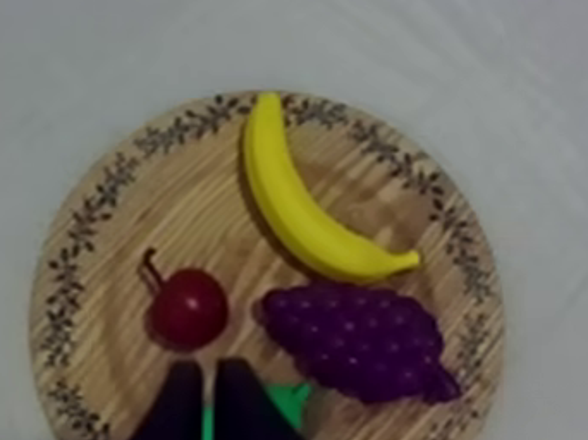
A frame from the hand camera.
1. Would a ruler show the grapes as wider than 150 millimetres?
No.
2. length the grapes please
Answer in mm. Tell me briefly.
Lengthwise, the grapes comes in at around 116 millimetres.
